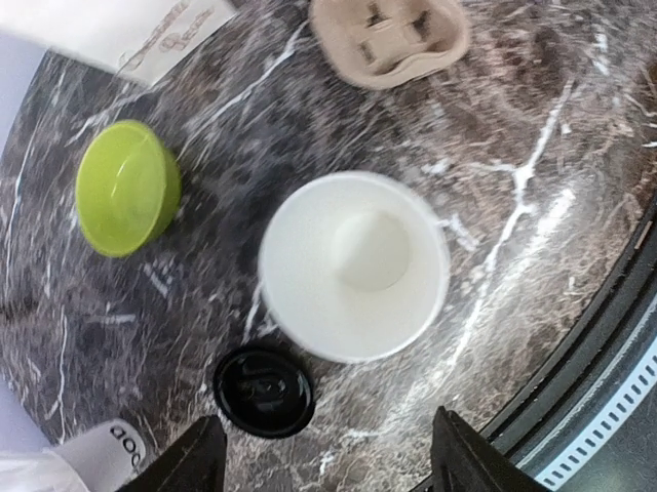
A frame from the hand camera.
### Sorting items by how far they are from the camera, farthest first, does the lid come after the cup? Answer in JSON.
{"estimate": "no"}

### If you guide a person facing the camera toward the lime-green bowl at (125, 187) by clock directions, with 12 straight ahead, is it closer to 9 o'clock or 3 o'clock? Answer in JSON.
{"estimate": "3 o'clock"}

### Suppose someone stood far beyond both objects, looking straight back toward the camera. Which would be nearer to them, the lid or the cup? Answer in JSON.
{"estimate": "the lid"}

### If the items were numbered upward starting from the bottom of the picture, which of the cup or the lid gets the larger number? Answer in JSON.
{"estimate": "the cup"}

